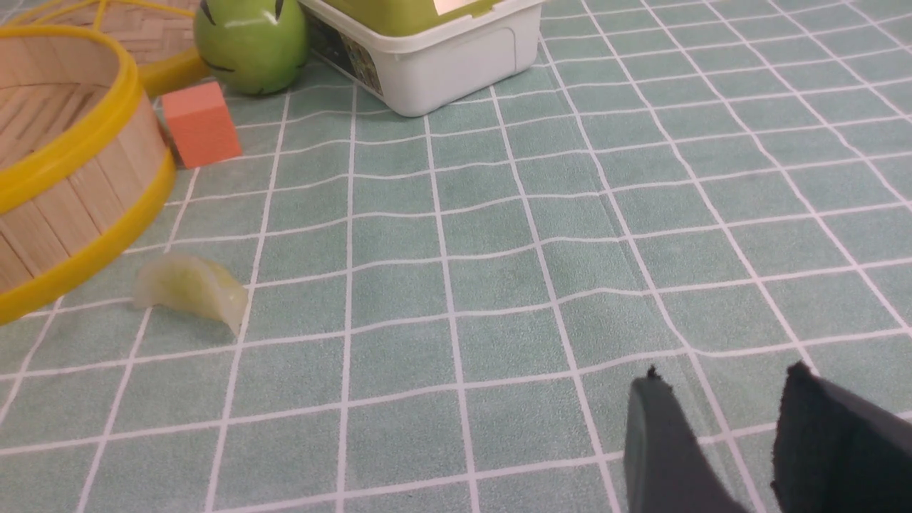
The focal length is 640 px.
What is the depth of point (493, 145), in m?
0.41
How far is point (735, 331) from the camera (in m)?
0.29
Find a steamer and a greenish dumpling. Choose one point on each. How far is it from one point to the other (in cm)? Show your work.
Steamer: at (78, 193), depth ≈ 32.1 cm
Greenish dumpling: at (193, 288), depth ≈ 30.1 cm
Difference across the image ≈ 8.0 cm
Depth difference = 32.1 − 30.1 = 2.0 cm
Distance = √(difference across the image² + depth difference²) = √(8.0² + 2.0²) = 8.2 cm
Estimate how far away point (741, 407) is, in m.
0.26
